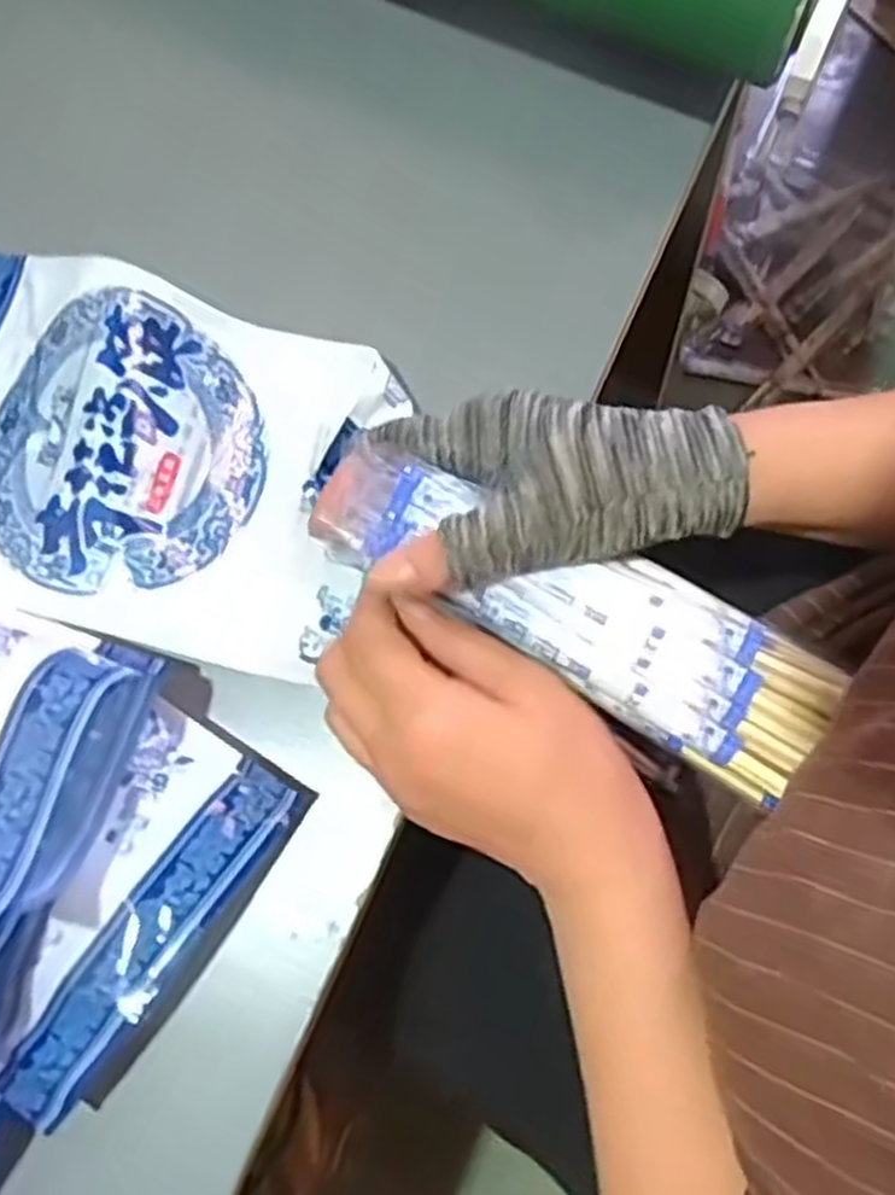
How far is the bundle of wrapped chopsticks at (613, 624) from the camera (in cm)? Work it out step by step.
Endpoints: (339, 467), (815, 748)
Real size ≈ 20.2 cm
Size in pixels = √((815 − 339)² + (748 − 467)²) = 553 px
Focal length ≈ 960 px
Depth = focal length × real size ÷ size in pixels = 960 × 20.2 ÷ 553 = 35.1 cm
